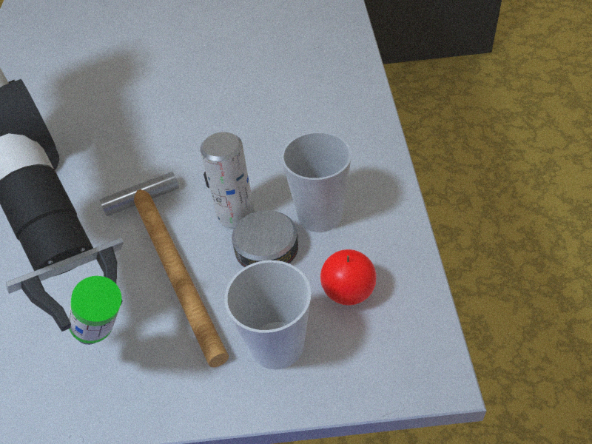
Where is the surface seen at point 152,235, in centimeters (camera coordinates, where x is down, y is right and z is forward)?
(1.8, -19.3, 83.1)

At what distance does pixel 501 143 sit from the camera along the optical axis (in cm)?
204.1

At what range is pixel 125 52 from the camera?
1159mm

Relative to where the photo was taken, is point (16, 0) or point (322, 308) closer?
point (322, 308)

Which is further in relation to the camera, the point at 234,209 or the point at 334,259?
the point at 234,209

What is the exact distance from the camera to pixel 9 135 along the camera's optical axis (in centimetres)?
65.7

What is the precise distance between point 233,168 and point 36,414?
362 mm

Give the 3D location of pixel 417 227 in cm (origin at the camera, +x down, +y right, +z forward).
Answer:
(0.7, 16.4, 83.5)

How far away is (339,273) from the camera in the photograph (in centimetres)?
72.2

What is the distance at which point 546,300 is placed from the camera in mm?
1640

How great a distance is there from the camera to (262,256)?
2.549 ft

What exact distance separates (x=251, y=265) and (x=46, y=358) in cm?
28.2

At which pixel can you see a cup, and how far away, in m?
(319, 192), 0.768 m

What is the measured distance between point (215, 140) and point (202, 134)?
0.224 meters

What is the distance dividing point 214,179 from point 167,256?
118 millimetres

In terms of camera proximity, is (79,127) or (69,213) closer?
(69,213)

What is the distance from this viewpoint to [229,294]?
2.171 ft

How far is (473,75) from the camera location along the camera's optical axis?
2.284 m
